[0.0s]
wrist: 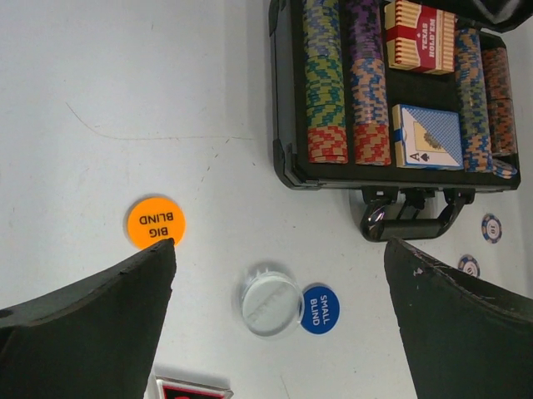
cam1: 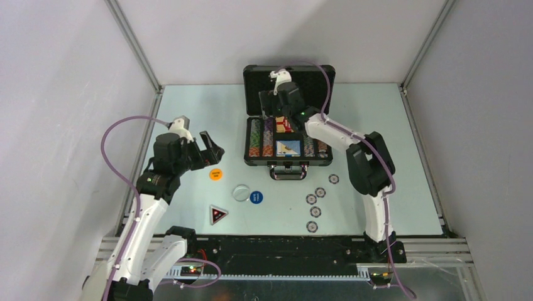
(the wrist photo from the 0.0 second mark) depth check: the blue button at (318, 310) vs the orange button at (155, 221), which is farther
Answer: The blue button
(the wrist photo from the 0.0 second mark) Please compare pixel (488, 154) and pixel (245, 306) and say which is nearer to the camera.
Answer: Pixel (245, 306)
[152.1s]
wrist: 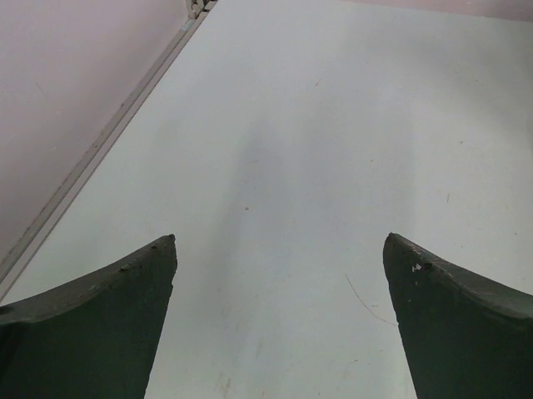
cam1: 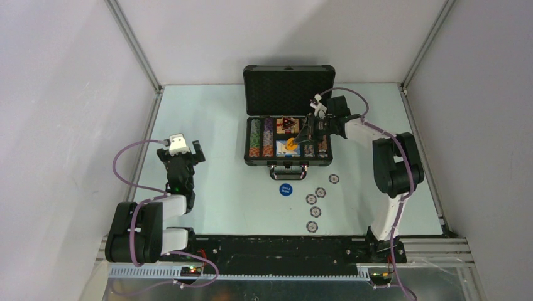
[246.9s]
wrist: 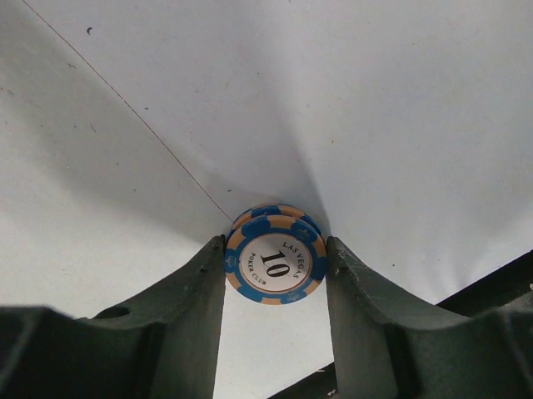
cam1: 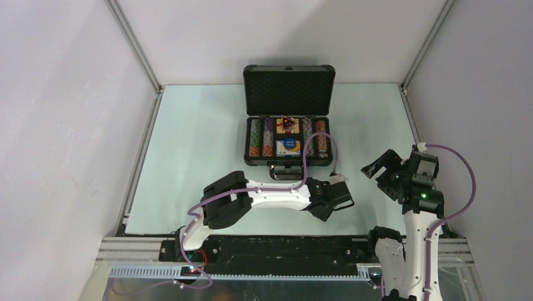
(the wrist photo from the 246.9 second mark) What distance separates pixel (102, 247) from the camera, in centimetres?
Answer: ~15.5 centimetres
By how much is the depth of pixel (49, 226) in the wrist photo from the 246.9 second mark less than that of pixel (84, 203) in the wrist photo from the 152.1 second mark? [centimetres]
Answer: 15.1 centimetres
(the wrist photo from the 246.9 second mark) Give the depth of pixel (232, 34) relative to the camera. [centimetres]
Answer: ~11.8 centimetres
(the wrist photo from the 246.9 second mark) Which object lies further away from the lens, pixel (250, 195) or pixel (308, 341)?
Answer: Pixel (308, 341)
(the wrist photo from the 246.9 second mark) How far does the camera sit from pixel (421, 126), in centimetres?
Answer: ~12.9 centimetres
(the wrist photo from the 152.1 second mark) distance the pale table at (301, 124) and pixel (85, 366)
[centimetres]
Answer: ~28.4 centimetres
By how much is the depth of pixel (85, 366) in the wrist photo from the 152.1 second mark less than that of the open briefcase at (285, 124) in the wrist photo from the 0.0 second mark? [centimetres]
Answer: 25.6 centimetres
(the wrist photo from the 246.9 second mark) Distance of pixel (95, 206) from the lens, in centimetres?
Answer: ~14.7 centimetres
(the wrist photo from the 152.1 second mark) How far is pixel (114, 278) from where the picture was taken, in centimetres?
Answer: ~9.9 centimetres
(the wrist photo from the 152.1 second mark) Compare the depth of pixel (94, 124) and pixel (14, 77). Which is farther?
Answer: Pixel (94, 124)
